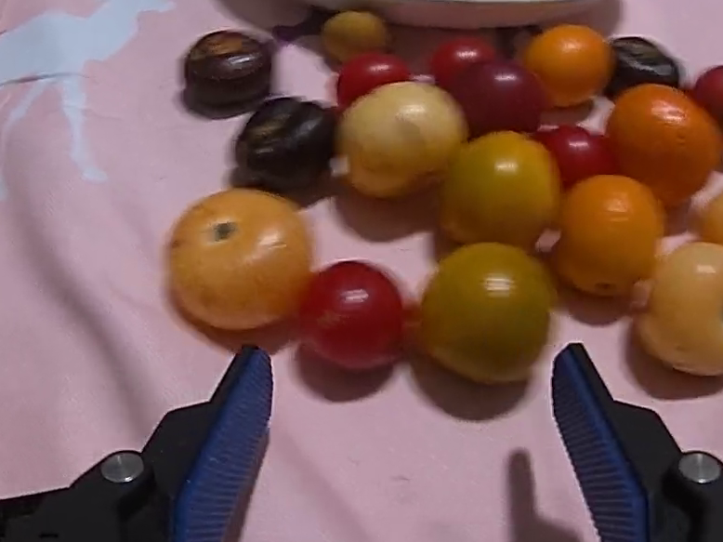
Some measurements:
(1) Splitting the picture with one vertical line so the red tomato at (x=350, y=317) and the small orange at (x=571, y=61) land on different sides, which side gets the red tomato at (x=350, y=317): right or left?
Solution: left
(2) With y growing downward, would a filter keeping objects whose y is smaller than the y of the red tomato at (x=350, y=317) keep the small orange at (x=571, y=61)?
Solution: yes
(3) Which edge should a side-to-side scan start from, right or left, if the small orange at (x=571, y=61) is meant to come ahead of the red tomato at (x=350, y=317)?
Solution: right
